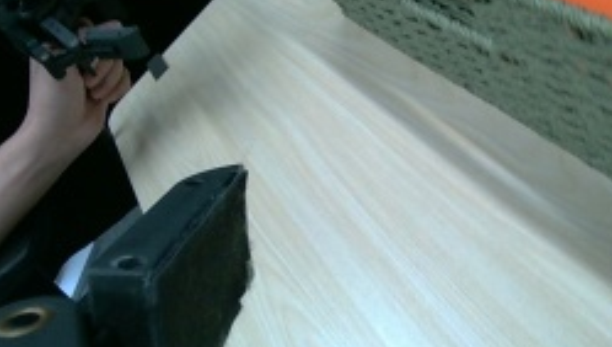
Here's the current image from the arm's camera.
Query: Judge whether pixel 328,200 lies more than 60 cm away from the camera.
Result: No.
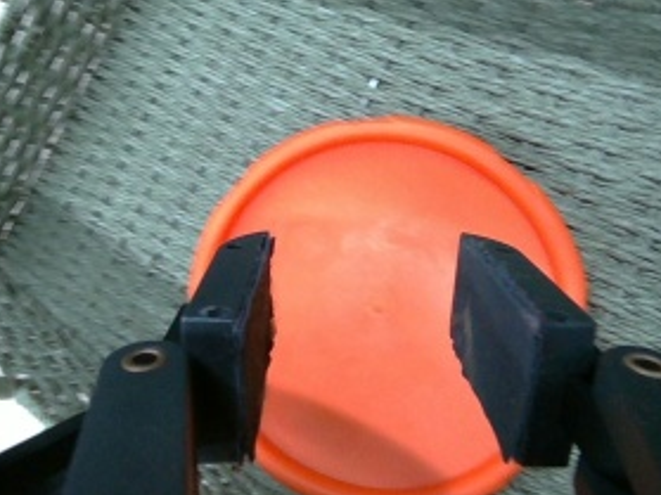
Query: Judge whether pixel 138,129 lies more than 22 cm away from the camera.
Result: Yes.
